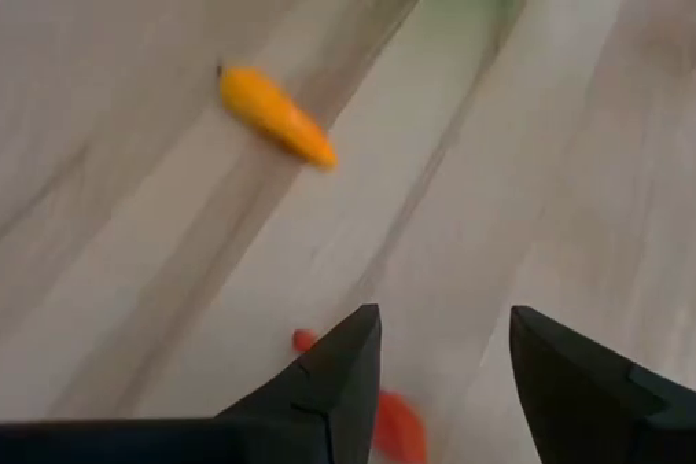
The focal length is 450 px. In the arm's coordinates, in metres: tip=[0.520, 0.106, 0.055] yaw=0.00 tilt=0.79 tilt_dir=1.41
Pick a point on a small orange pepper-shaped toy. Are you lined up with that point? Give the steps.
Small orange pepper-shaped toy: pixel (258, 102)
Where the gripper would land if it went straight down: (409, 361)
Error right in the picture ~ -0.061 m
Error up in the picture ~ 0.092 m
Picture right, in the arm's axes = (cos(yaw), sin(yaw)) = (cos(0.00), sin(0.00)) = (1.000, 0.000)
Picture up, in the arm's axes = (-sin(yaw), cos(yaw)) = (0.000, 1.000)
Move = error right * picture right + error up * picture up = -0.061 * (1.000, 0.000) + 0.092 * (0.000, 1.000) = (-0.061, 0.092) m
Target = tip + move = (0.520, 0.106) + (-0.061, 0.092) = (0.459, 0.198) m
Length of the move = sqrt((-0.061)**2 + 0.092**2) = 0.110 m
Lined up (within 0.02 m)? 0.110 >= 0.02, so no
